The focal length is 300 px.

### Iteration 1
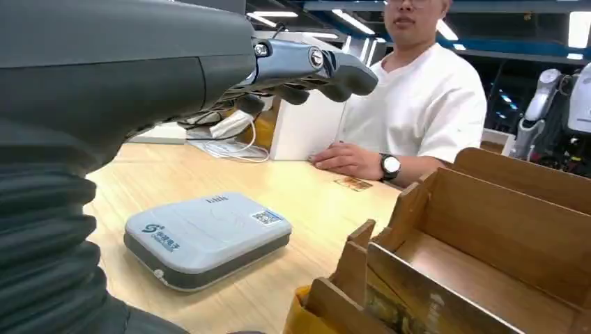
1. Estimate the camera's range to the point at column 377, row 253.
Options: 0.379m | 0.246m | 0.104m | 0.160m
0.104m

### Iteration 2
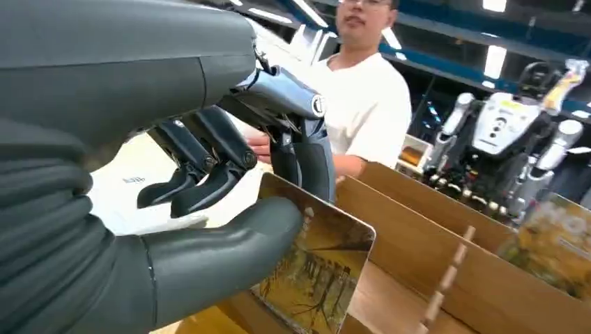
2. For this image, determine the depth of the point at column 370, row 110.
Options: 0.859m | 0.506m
0.859m
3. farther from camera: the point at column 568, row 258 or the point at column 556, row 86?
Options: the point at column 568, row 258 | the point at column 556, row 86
the point at column 556, row 86
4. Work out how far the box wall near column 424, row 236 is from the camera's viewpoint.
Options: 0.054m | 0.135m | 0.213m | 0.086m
0.213m
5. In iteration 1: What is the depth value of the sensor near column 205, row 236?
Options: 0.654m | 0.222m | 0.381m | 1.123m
0.222m

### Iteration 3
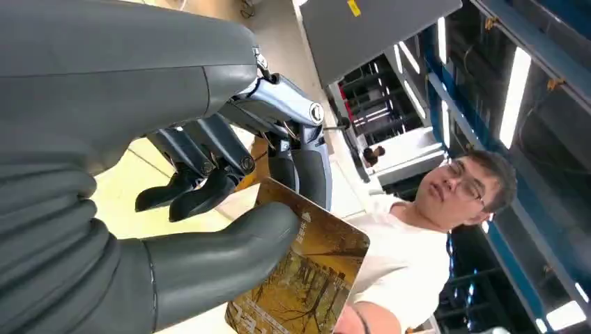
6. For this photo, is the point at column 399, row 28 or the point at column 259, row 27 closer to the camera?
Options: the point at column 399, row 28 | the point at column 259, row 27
the point at column 399, row 28
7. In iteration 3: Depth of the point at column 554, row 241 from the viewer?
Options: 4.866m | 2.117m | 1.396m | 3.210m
3.210m
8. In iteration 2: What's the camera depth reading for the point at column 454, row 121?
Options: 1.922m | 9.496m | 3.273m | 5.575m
1.922m
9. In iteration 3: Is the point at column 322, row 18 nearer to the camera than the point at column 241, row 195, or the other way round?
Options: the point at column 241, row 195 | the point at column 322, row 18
the point at column 241, row 195
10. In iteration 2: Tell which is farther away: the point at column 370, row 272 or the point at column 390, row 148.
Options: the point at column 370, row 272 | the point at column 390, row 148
the point at column 390, row 148
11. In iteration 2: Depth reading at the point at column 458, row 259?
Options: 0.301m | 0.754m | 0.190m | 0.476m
0.190m
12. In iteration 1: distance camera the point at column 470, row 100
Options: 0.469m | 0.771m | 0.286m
0.771m
